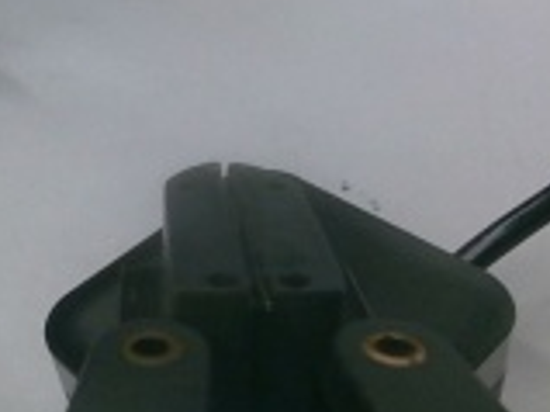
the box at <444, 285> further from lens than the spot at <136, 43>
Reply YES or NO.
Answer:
NO
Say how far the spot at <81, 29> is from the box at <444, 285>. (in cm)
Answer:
27 cm
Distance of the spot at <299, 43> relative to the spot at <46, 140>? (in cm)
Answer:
11 cm
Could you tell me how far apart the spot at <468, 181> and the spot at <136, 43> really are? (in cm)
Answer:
16 cm
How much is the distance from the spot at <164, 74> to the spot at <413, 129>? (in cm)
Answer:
10 cm
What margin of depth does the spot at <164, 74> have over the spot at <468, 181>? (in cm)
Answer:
6 cm
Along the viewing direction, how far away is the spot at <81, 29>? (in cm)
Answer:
33 cm
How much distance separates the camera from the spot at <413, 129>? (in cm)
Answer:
26 cm
